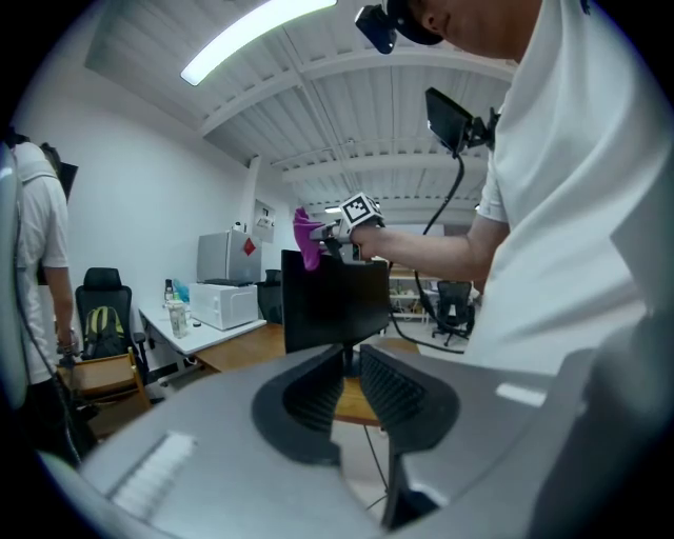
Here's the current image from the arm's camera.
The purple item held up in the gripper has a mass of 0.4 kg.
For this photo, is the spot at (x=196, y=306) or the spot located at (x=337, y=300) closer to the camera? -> The spot located at (x=337, y=300).
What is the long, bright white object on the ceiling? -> It is a ceiling light.
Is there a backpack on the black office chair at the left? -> Yes, a backpack is resting on that chair.
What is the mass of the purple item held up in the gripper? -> Its mass is 0.4 kg.
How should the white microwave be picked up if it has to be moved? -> Unplug it first, then lift it from underneath with both hands and keep it level.
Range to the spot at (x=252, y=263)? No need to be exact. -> About 5ft.
